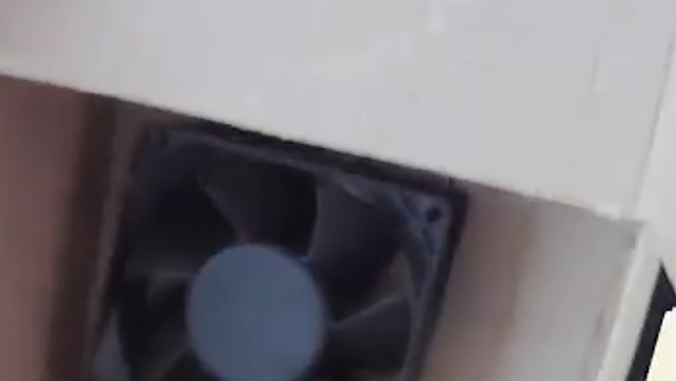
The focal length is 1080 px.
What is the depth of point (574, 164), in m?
0.203
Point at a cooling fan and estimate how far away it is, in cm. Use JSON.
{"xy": [261, 321], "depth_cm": 29.9}
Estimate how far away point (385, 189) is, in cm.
28.2
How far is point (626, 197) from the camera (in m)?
0.200
